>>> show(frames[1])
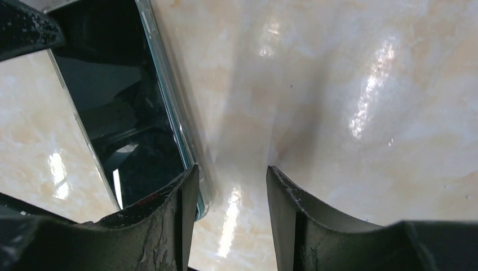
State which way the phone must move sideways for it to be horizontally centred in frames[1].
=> right
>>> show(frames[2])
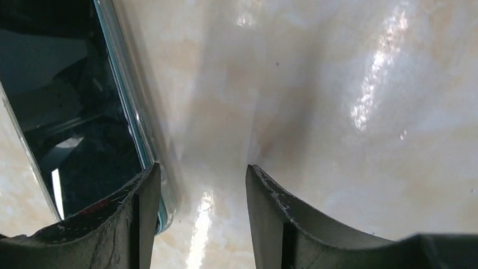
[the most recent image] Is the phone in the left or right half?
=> left
